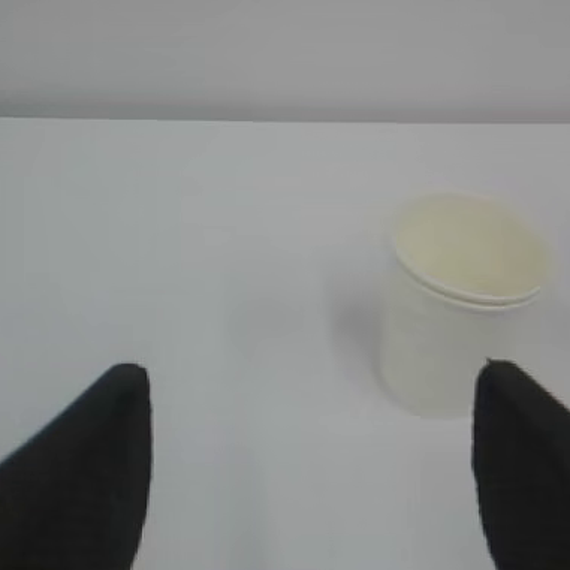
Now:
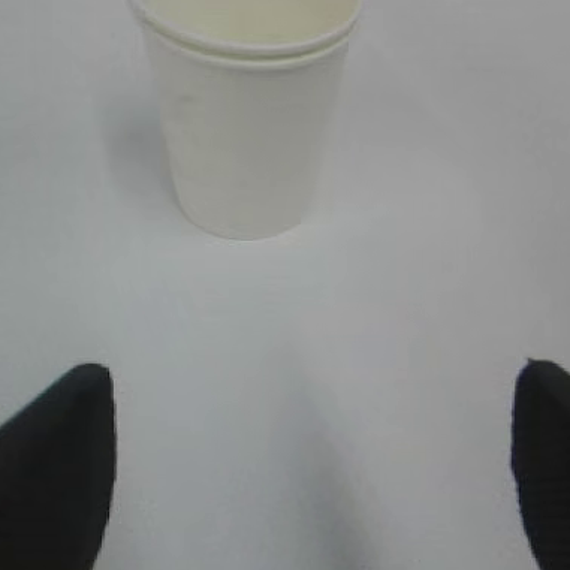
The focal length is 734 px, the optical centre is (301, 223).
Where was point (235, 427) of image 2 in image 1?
[413, 567]
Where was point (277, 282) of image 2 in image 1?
[452, 458]
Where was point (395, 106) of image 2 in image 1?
[558, 327]
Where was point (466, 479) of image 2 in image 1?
out of view
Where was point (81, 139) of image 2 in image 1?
[311, 314]
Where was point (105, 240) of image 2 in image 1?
[325, 398]
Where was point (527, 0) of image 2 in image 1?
out of view
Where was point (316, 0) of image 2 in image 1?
[512, 256]
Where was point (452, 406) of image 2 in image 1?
out of view
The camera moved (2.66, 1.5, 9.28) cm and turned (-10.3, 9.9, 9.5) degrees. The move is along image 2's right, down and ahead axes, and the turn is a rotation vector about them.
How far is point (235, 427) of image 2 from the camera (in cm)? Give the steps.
Same point in image 1: (413, 567)
Lens distortion: small
Without the rotation = (413, 567) rotated by (10.3, -9.9, -9.5) degrees = (323, 402)
Shift in x = 323 - 235 = 88 px
Pixels from centre = 323 - 301 = 22 px
Depth = (focal length * move right - pixels from centre * move ahead) / shift = (734 * 2.66 - 22 * 9.28) / 88 = (1952.44 - 204.16) / 88 = 1748.28 / 88 = 19.9 cm
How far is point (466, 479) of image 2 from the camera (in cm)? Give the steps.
Same point in image 1: out of view, so can't triangulate
Estimated depth ~ 19.9 cm
